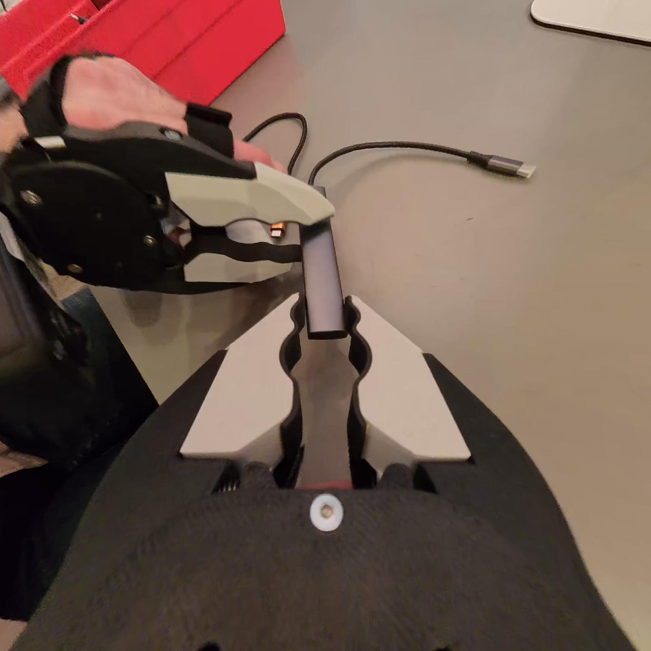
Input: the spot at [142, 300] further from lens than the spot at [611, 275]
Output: yes
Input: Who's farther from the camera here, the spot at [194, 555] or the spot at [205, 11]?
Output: The spot at [205, 11] is further.
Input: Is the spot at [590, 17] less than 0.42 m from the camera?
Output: yes
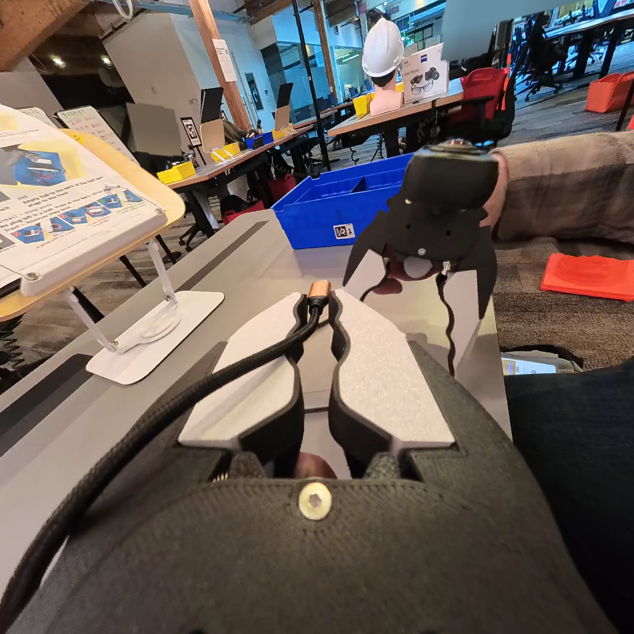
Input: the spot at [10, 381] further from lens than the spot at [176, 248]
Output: no
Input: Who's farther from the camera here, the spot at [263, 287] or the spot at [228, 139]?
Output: The spot at [228, 139] is further.
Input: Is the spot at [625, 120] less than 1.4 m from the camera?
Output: no
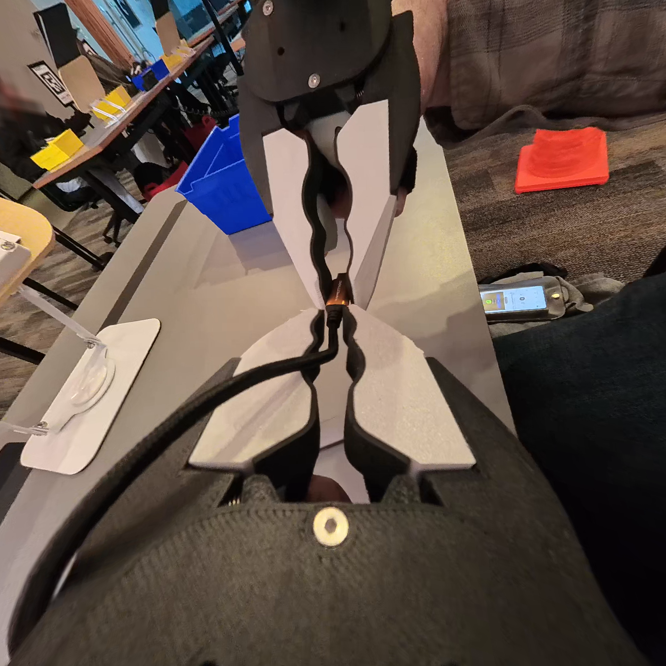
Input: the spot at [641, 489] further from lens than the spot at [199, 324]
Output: no
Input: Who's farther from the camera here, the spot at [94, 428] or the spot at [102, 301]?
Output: The spot at [102, 301] is further.
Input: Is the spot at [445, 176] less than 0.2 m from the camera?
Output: no
